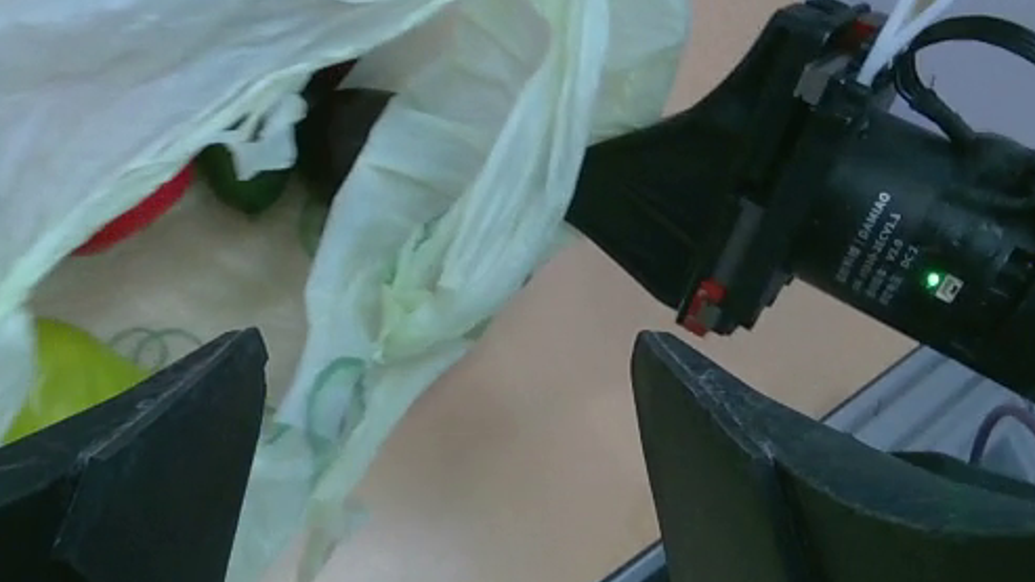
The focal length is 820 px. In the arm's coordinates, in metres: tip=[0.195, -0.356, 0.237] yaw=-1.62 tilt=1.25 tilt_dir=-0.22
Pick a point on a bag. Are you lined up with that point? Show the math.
Bag: at (5, 99)
Going straight down, the gripper lands at: (283, 421)
Error right in the picture: about -0.082 m
Error up in the picture: about 0.059 m
Picture right, in the arm's axes = (cos(yaw), sin(yaw)) = (cos(-1.62), sin(-1.62)) = (-0.049, -0.999)
Picture up, in the arm's axes = (-sin(yaw), cos(yaw)) = (0.999, -0.049)
Move = error right * picture right + error up * picture up = -0.082 * (-0.049, -0.999) + 0.059 * (0.999, -0.049) = (0.063, 0.079) m
Target = tip + move = (0.195, -0.356) + (0.063, 0.079) = (0.258, -0.277) m
Length of the move = sqrt(0.063^2 + 0.079^2) = 0.101 m
Lined up (within 0.02 m)? 0.101 >= 0.02, so no
